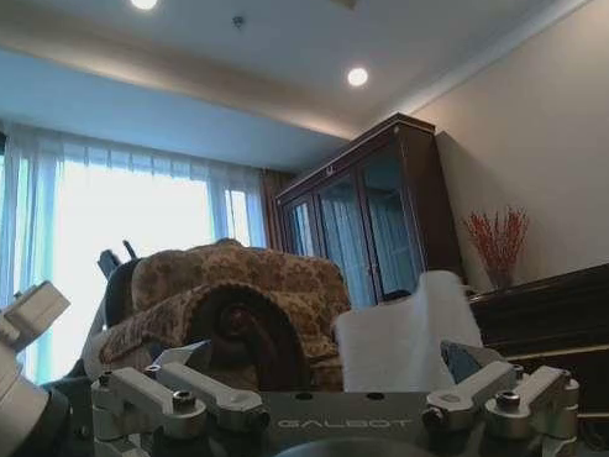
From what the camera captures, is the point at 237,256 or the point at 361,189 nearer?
the point at 237,256

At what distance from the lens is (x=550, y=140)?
2.932m

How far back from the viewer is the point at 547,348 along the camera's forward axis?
28.95 inches

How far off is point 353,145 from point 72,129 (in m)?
2.092

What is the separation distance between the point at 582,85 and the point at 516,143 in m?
0.485

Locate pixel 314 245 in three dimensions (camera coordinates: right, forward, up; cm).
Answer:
(8.0, 397.9, -13.9)

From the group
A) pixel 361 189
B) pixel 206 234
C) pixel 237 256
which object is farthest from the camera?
pixel 206 234

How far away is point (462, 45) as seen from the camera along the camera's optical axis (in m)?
3.433

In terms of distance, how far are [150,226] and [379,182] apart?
1.842 meters

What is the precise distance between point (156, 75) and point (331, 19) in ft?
3.873

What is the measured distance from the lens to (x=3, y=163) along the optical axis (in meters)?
3.338

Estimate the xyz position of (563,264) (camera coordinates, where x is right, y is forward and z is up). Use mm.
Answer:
(1491, 2761, -210)

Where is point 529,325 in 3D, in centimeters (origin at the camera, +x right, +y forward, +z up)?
(35.2, 75.2, -15.2)

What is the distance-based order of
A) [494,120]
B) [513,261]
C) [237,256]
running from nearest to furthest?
[237,256]
[513,261]
[494,120]

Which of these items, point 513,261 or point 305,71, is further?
point 305,71

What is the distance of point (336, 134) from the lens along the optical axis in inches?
159.80

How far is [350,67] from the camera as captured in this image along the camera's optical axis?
3.551 meters

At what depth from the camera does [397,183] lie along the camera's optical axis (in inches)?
132.82

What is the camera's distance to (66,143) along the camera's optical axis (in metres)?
3.616

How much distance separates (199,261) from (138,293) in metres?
0.257

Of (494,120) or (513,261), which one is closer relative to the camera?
(513,261)

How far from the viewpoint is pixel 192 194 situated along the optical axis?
4.198 metres

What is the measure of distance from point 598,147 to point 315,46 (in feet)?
6.065
